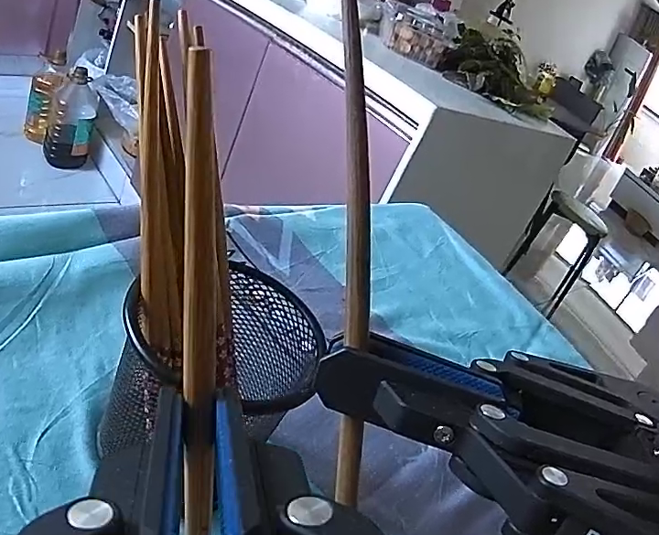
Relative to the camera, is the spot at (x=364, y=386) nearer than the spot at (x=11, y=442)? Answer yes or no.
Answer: yes
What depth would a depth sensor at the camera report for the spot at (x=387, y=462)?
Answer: around 13.7 inches
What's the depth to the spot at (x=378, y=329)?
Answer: around 17.9 inches
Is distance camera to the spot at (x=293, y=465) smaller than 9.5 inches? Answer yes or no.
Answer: yes
